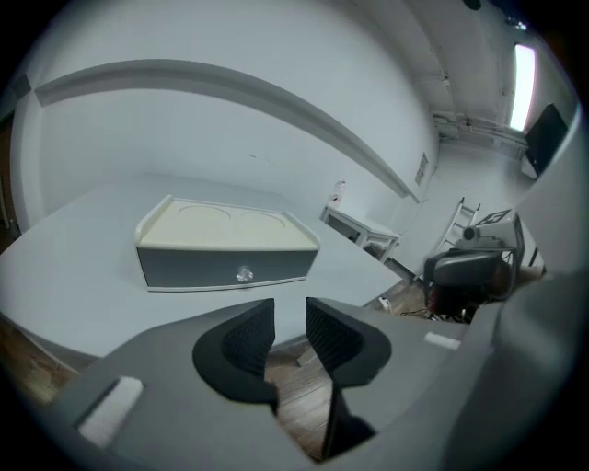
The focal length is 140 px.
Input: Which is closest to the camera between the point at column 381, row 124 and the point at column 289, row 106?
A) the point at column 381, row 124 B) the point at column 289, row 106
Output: B
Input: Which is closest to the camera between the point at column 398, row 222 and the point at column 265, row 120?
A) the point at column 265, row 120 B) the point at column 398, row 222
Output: A
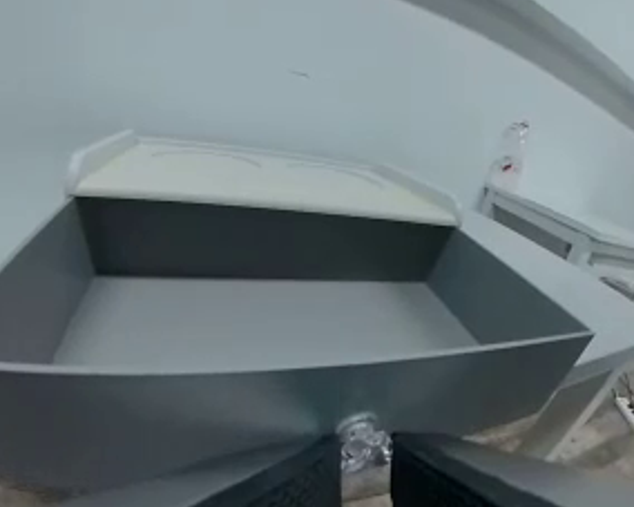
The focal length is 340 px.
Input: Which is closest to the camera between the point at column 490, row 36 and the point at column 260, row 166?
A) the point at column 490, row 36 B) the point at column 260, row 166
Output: B
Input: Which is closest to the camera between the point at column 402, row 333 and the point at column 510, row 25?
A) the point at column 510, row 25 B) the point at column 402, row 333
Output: B
